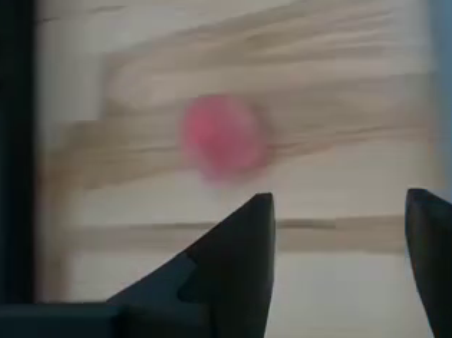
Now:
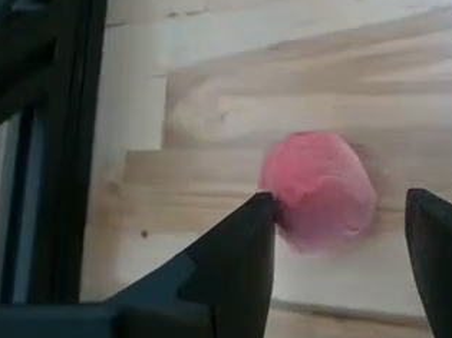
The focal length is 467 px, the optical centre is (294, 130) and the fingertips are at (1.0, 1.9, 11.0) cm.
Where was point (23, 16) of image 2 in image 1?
out of view
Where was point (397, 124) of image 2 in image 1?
[278, 85]
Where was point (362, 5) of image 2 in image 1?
out of view
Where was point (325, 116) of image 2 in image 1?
[226, 84]
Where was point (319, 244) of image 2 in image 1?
[225, 178]
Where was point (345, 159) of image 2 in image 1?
[238, 113]
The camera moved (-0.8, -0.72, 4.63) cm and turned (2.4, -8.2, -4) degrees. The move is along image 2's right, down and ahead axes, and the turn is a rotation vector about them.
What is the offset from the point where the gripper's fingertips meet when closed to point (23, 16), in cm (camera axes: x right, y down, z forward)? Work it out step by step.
Match in image 1: out of view, so can't triangulate
Depth by eye ≈ 15.2 cm
Right of the camera = (x − centre x) × depth ÷ focal length = (23 − 294) × 15.2 ÷ 467 = -8.8 cm
Down from the camera = (y − centre y) × depth ÷ focal length = (16 − 130) × 15.2 ÷ 467 = -3.7 cm
Offset = (right, down, depth) − fingertips = (-8.8, -3.7, 15.2) − (1.0, 1.9, 11.0) = (-9.8, -5.6, 4.2) cm
Between the fingers? no
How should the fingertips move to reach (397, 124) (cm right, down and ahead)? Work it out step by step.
Match in image 1: (278, 85)
Lens distortion: small
With the camera's turn undone = (278, 85) rotated by (-2.4, 8.2, 4) degrees = (347, 106)
Parallax in x = 347 − 397 = -50 px
Pixels from centre = 347 − 294 = 53 px
Depth = (focal length × move right − pixels from centre × move ahead) ÷ parallax = (467 × (-0.8) − 53 × 4.63) ÷ (-50) = (-373.6 − 245.39) ÷ (-50) = -618.99 ÷ (-50) = 12.4 cm
Right of the camera = (x − centre x) × depth ÷ focal length = (397 − 294) × 12.4 ÷ 467 = 2.7 cm
Down from the camera = (y − centre y) × depth ÷ focal length = (124 − 130) × 12.4 ÷ 467 = -0.2 cm
Offset = (right, down, depth) − fingertips = (2.7, -0.2, 12.4) − (1.0, 1.9, 11.0) = (1.7, -2.1, 1.4) cm
Between the fingers? no
